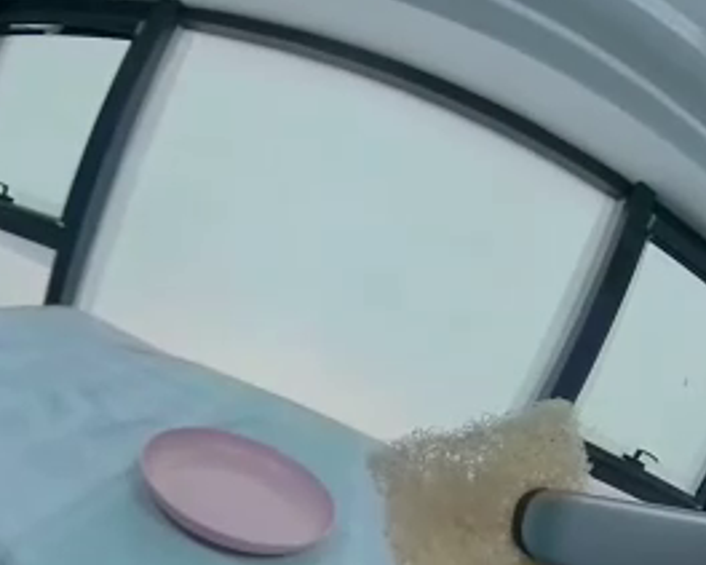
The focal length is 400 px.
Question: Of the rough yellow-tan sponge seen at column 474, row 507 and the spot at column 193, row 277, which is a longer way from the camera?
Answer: the spot at column 193, row 277

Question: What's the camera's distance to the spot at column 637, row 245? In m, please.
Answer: 1.25 metres

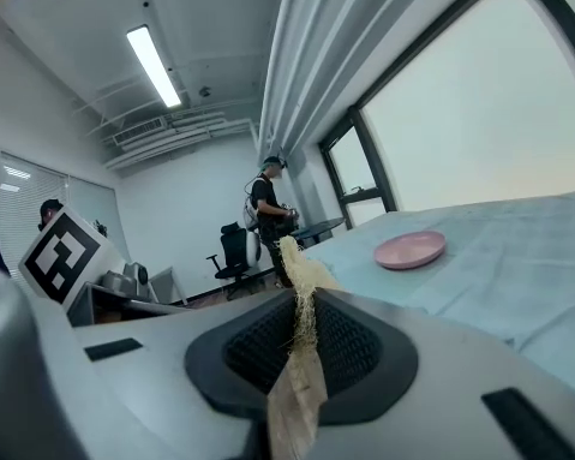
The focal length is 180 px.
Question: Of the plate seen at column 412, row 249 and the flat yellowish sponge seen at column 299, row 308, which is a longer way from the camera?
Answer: the plate

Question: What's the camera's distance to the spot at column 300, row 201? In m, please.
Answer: 3.20 metres

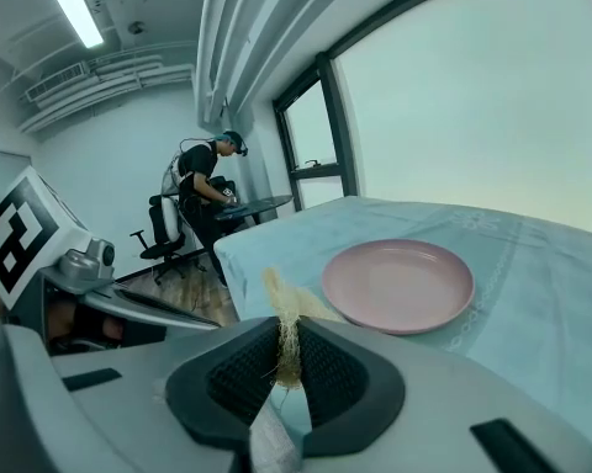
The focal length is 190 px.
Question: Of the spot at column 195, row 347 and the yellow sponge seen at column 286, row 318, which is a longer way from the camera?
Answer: the yellow sponge seen at column 286, row 318

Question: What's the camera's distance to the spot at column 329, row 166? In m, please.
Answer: 1.57 metres

